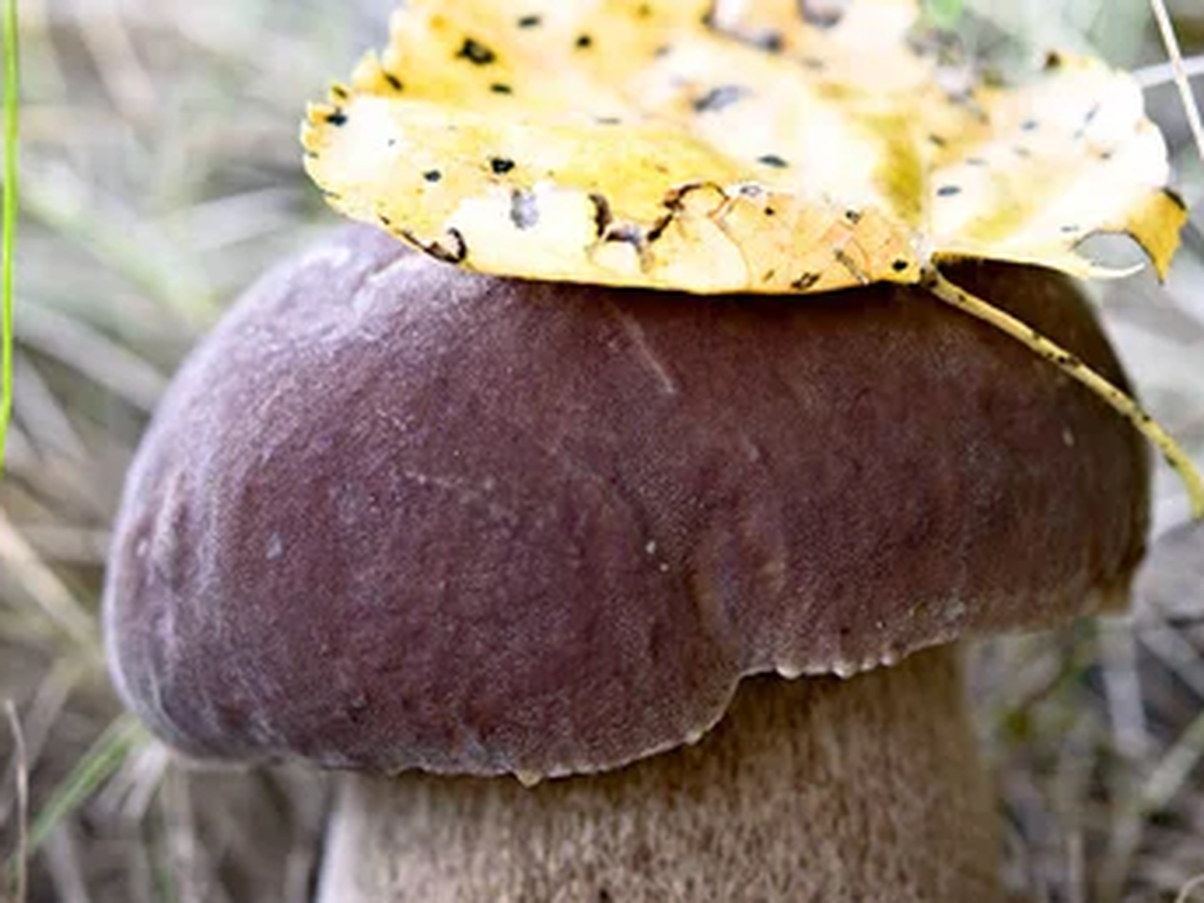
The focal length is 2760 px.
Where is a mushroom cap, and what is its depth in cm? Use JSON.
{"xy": [589, 509], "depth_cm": 19.3}
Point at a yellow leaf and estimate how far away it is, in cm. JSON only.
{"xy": [719, 134], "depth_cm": 21.3}
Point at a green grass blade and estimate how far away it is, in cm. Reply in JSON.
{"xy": [5, 260], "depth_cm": 20.7}
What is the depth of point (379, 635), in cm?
19.4
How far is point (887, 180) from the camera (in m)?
0.208
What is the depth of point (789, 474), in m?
0.195
